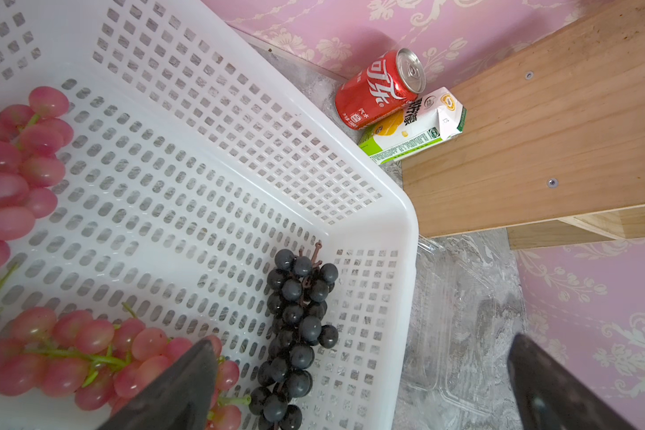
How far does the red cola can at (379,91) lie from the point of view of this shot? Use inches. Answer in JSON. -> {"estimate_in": 14.1}
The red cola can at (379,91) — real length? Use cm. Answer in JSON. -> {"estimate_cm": 12.1}
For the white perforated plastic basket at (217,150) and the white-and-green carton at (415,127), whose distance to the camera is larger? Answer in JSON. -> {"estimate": "white-and-green carton"}
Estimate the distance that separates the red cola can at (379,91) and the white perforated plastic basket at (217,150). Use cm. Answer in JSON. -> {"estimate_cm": 18.9}
